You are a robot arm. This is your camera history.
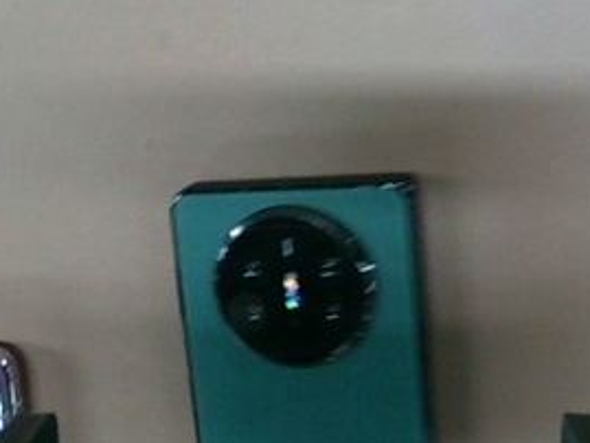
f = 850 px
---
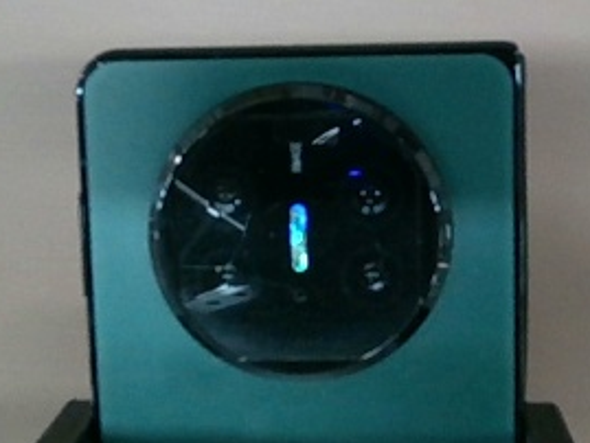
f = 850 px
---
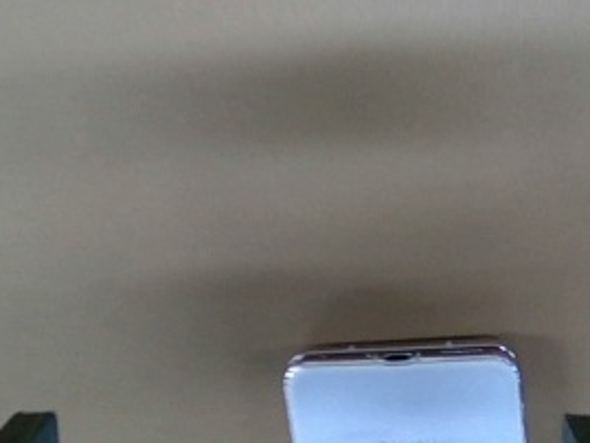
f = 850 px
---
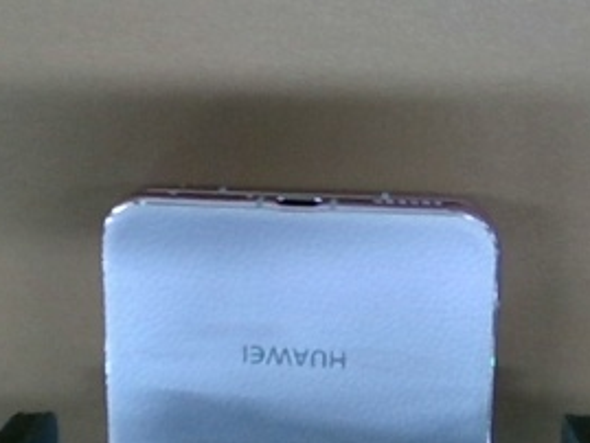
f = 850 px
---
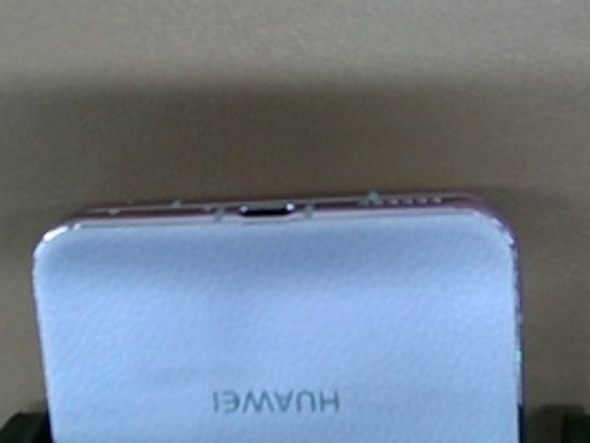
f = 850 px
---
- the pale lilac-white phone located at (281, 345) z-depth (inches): 5.2
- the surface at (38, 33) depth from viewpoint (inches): 5.5
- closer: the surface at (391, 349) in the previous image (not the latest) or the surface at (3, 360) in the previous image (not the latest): surface at (391, 349) in the previous image (not the latest)
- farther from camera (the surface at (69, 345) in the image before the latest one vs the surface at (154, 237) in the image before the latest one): surface at (69, 345) in the image before the latest one
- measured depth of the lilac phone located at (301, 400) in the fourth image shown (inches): 6.5
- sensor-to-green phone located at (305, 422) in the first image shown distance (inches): 10.2
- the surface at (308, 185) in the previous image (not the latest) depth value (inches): 6.8
